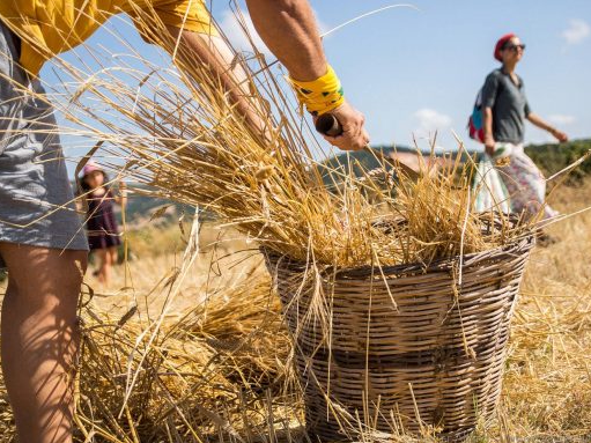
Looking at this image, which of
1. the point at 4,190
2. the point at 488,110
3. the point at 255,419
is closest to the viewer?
the point at 4,190

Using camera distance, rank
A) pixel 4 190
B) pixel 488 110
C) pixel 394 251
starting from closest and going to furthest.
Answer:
pixel 4 190
pixel 394 251
pixel 488 110

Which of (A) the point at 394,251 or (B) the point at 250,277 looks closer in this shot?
(A) the point at 394,251

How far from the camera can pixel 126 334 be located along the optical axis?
6.05 ft

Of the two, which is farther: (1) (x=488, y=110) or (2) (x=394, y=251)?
(1) (x=488, y=110)

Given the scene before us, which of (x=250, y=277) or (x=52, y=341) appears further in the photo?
(x=250, y=277)

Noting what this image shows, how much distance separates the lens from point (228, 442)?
1.54 metres

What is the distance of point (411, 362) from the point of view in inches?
51.9

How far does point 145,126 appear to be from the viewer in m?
1.38

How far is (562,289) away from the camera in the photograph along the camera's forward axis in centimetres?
261

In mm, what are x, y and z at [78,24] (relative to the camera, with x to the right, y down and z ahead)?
(-428, -388, 1270)

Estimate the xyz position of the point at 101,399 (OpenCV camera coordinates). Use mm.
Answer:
(-463, 425, 1538)

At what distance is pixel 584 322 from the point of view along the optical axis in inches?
85.6

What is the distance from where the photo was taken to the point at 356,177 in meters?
1.55

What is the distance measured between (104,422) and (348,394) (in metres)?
0.61

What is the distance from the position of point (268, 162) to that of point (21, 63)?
1.69ft

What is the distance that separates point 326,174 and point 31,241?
2.19ft

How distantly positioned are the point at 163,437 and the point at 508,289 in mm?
902

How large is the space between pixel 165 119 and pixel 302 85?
0.30 meters

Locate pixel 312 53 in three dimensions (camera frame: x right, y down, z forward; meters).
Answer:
(0.04, -0.34, 1.30)

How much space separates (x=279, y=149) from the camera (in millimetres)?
1404

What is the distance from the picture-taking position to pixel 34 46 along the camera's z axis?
1.19 meters

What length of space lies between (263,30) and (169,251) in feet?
20.6
